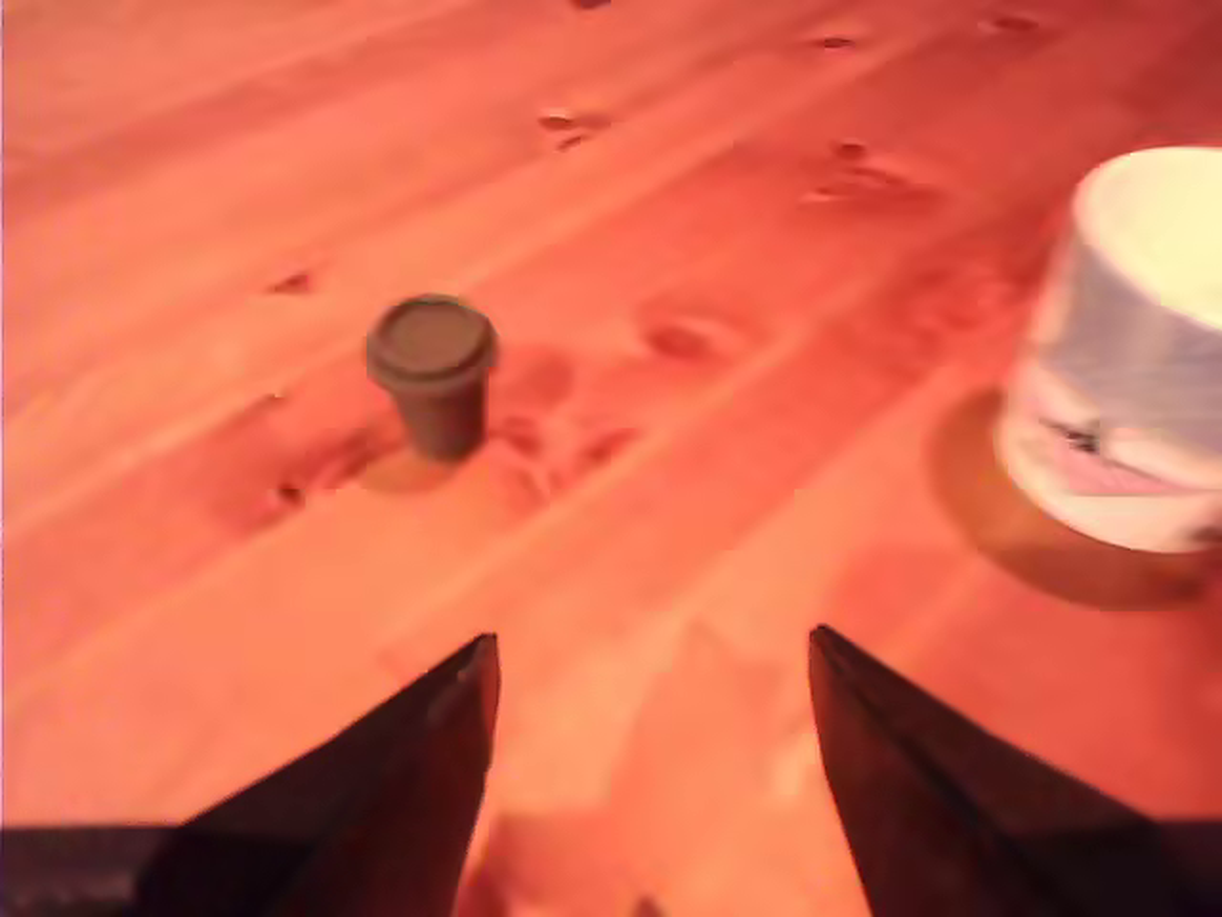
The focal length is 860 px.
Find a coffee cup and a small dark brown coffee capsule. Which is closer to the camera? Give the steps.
Coffee cup: at (1137, 350), depth ≈ 20.1 cm
Small dark brown coffee capsule: at (432, 373), depth ≈ 23.2 cm
Compare the depths: 20.1 < 23.2
Closer: coffee cup
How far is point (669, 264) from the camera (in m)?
0.322
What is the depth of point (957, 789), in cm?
8.1
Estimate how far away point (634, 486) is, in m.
0.254
